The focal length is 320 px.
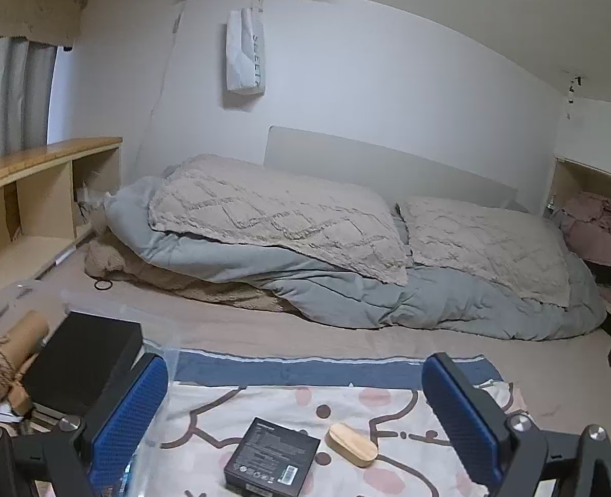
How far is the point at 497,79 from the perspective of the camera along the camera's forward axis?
3.406ft

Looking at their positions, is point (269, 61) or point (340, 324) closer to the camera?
point (340, 324)

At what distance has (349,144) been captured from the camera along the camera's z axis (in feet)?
3.63

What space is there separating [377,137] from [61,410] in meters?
1.18

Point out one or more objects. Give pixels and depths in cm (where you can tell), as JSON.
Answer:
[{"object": "flat black box", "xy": [272, 462], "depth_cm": 32.8}, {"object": "clear plastic bin", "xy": [14, 306]}, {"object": "larger black box", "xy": [83, 360], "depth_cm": 22.3}]

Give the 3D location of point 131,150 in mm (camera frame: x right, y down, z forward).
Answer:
(-646, -379, 1018)

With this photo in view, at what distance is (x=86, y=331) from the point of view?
0.26m

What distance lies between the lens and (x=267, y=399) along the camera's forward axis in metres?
0.46

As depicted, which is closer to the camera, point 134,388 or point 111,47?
point 134,388

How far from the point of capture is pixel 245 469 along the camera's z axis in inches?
12.35

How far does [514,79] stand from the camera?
103.5 cm

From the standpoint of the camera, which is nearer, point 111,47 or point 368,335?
point 368,335

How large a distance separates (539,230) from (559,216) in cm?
40.4

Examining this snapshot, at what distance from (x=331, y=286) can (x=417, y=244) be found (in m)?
0.30

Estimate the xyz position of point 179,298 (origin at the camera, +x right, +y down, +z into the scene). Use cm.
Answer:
(-31.0, 12.1, 72.5)

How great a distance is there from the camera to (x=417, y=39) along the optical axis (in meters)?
0.96

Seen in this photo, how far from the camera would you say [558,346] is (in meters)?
0.75

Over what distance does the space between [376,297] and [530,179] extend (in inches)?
44.87
